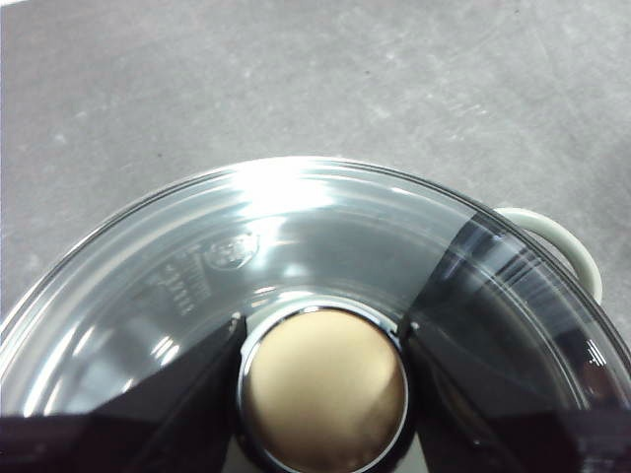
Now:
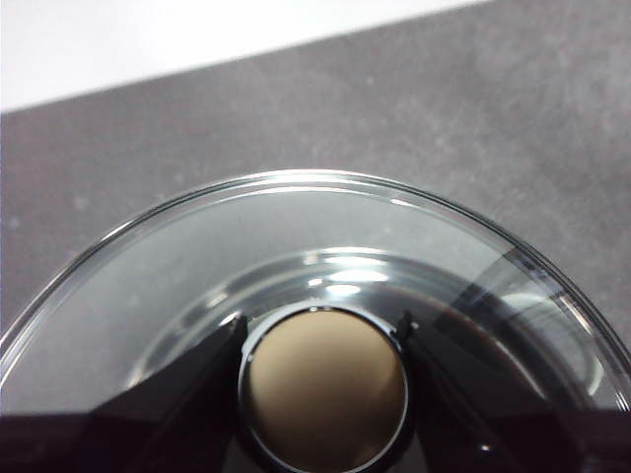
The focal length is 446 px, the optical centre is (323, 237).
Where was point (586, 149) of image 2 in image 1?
[549, 54]
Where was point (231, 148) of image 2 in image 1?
[144, 75]
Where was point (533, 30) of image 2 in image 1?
out of view
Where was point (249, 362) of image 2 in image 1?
moved
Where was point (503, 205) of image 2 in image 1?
[464, 121]
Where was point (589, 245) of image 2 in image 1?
[559, 158]
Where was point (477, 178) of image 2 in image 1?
[435, 93]
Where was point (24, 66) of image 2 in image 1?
out of view
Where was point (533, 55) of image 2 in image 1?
out of view
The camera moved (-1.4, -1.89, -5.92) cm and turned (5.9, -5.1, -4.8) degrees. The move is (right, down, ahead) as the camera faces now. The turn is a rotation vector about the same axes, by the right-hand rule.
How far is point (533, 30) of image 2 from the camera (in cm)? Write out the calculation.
Match in image 1: out of view, so can't triangulate
Depth ≈ 69.1 cm
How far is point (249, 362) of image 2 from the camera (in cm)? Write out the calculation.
Match in image 1: it moved, so can't triangulate
Depth ≈ 10.4 cm
